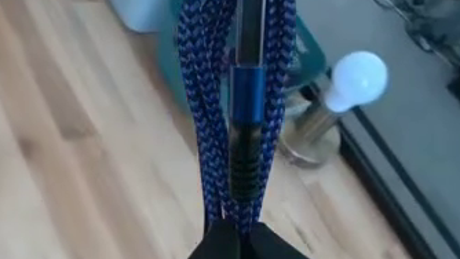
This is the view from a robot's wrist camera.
**Question:** Is the white bulb more than 3.1 cm wide?
a) Yes
b) No
**Answer:** a

**Question:** How do I get the white bulb located at (357,87) to the location of the teal bin located at (309,66)? Answer in camera directions: left/right, up/down, forward/back.
a) 4 cm to the left, then 4 cm down, then 6 cm forward
b) 4 cm to the right, then 4 cm up, then 6 cm forward
c) 4 cm to the right, then 4 cm down, then 6 cm forward
d) 4 cm to the left, then 4 cm up, then 6 cm forward
**Answer:** d

